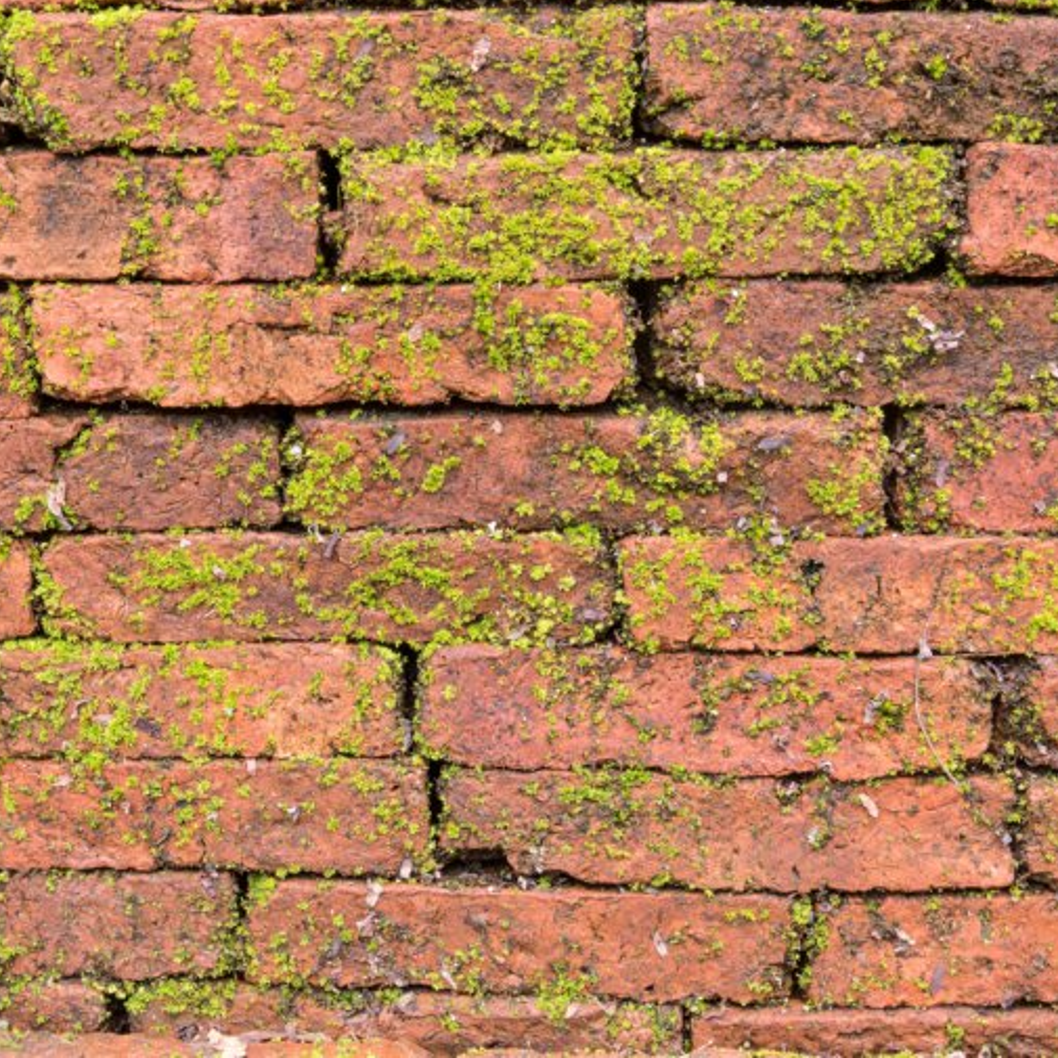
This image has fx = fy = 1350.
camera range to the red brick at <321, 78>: 48.7 cm
